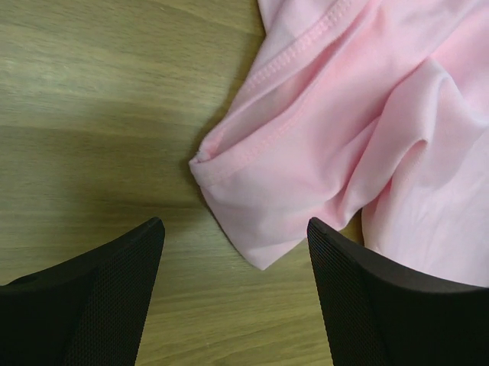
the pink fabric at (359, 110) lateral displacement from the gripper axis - right: 3.2 in
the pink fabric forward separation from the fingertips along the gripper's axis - 3.3 in
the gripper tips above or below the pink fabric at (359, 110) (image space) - below
